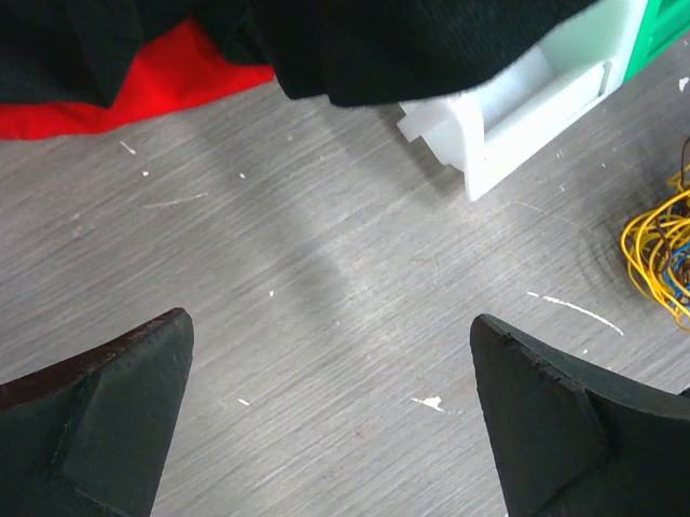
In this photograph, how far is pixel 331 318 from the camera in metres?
0.291

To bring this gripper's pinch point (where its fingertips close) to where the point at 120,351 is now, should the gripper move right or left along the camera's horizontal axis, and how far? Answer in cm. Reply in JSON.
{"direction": "left", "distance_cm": 4.5}

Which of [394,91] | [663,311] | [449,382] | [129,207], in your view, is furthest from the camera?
[663,311]

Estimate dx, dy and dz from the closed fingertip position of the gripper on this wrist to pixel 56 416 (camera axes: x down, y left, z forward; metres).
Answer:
(0.007, 0.043, -0.073)

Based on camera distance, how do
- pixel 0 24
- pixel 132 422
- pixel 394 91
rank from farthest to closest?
pixel 0 24
pixel 132 422
pixel 394 91

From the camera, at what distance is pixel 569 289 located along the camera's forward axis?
316 mm

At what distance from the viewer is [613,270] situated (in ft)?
1.053

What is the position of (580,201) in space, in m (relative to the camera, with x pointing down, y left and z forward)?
(-0.038, -0.158, 0.315)

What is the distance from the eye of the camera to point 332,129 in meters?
0.286

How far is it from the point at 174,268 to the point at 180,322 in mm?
149

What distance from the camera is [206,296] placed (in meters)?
0.278

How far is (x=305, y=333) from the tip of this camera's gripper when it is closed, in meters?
0.144

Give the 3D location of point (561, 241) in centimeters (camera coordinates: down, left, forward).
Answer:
(-1.1, -14.5, 31.4)

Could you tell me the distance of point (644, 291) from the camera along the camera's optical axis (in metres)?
0.313

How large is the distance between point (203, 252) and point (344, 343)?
103 millimetres

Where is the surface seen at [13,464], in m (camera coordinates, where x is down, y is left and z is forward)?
(0.030, 0.048, 0.066)

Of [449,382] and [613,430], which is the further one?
[449,382]

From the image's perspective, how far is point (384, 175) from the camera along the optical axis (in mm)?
292

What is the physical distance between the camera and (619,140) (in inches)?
12.50

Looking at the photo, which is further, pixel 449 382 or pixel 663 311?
pixel 663 311

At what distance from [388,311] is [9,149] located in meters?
0.241

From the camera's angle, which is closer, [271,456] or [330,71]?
[330,71]

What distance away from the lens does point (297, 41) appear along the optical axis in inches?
3.14

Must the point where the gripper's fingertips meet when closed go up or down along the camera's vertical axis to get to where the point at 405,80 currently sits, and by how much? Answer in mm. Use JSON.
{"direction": "up", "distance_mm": 43}

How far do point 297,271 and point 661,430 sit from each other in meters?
0.237

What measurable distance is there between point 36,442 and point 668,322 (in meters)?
0.380

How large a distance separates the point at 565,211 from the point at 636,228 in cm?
4.3
